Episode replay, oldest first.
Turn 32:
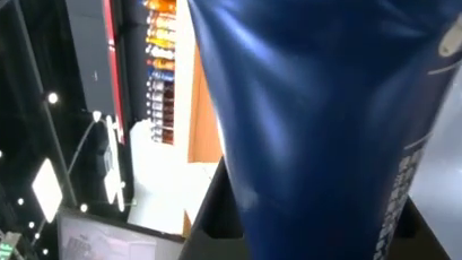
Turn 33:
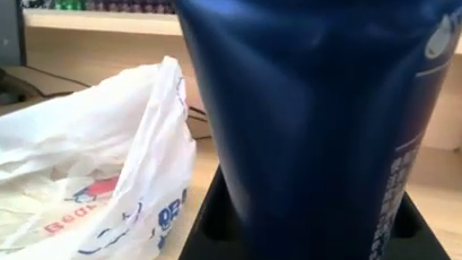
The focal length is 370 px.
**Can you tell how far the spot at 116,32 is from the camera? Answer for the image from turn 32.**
2.07 meters

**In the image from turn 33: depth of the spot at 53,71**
0.74 meters

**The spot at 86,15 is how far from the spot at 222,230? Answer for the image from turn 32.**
2.40 meters

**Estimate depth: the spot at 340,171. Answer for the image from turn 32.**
0.05 meters

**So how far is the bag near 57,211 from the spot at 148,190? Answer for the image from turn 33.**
0.15 meters

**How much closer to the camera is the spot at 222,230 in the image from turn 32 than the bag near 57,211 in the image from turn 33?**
0.31 meters

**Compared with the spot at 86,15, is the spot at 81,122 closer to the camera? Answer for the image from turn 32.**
no

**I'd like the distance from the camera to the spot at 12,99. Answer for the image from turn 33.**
0.76 meters

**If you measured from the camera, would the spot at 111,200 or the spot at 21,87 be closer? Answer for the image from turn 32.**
the spot at 21,87

